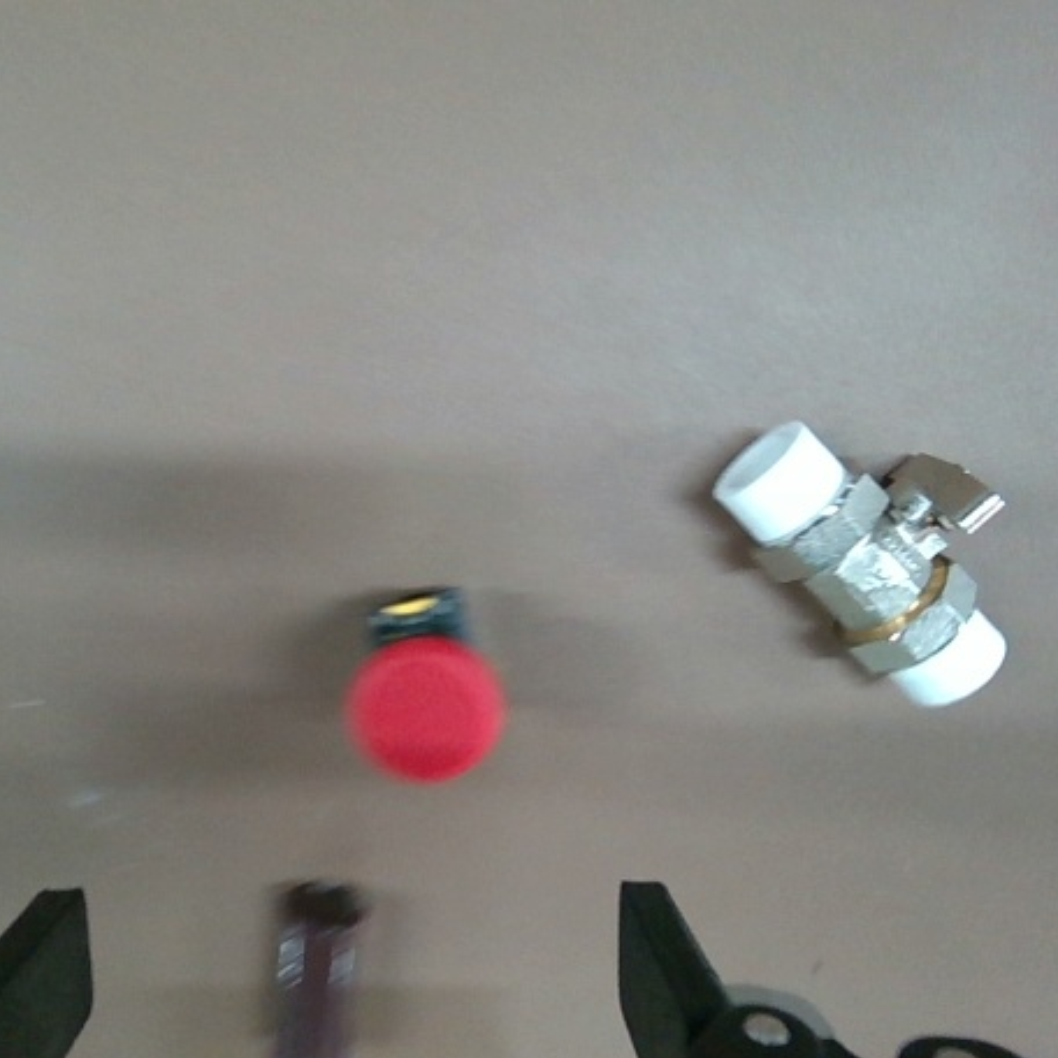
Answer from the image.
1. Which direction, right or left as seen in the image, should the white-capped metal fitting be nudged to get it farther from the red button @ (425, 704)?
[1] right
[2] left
[1] right
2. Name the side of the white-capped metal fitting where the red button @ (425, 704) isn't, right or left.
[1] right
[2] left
[1] right
